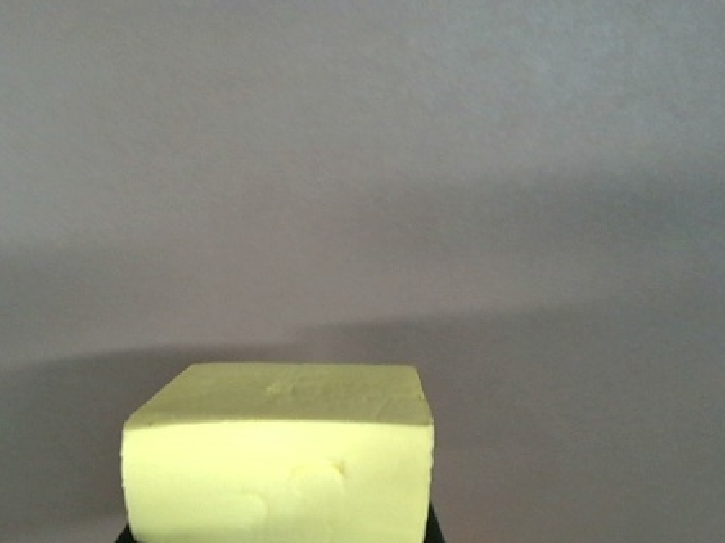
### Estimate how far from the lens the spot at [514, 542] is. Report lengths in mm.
293 millimetres

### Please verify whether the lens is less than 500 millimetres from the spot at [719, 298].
yes

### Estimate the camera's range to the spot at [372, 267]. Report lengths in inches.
10.2 inches

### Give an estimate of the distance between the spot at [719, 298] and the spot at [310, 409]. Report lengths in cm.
23.6 centimetres

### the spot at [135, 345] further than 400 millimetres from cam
no

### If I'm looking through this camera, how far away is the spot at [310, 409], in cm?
13.0 centimetres

